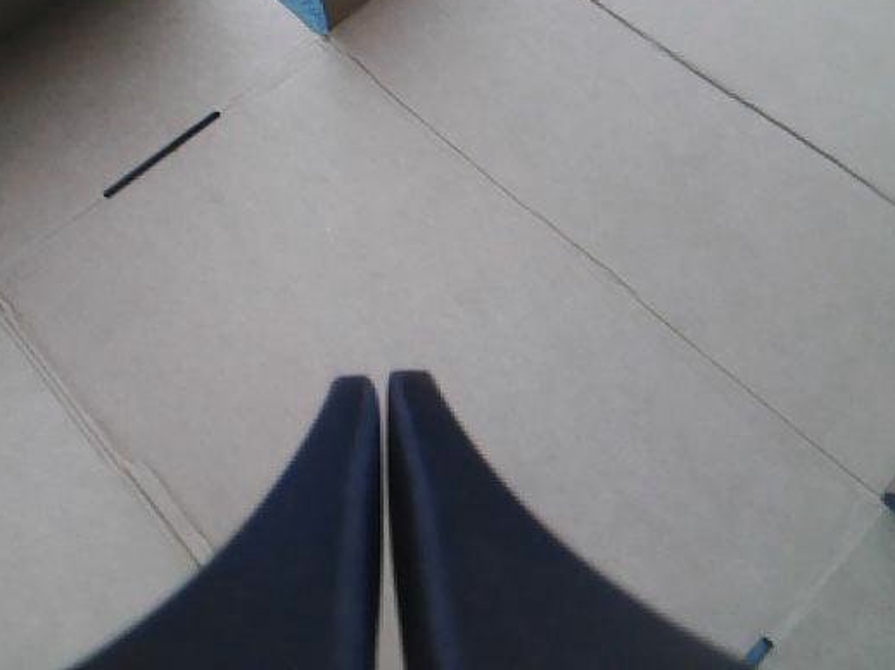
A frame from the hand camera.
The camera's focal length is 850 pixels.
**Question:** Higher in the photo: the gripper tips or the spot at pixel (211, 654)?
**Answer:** In the photo, the gripper tips appear higher than the spot at pixel (211, 654).

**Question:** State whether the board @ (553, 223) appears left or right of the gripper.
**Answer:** The board @ (553, 223)? right.

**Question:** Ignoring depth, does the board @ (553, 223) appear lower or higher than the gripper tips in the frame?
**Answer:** In the frame, the board @ (553, 223) appears higher than the gripper tips.

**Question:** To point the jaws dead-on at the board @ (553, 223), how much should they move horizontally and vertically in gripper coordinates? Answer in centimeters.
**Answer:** It's 7cm right and 5cm down.

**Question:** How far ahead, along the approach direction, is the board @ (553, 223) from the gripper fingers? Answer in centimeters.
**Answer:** 22cm.

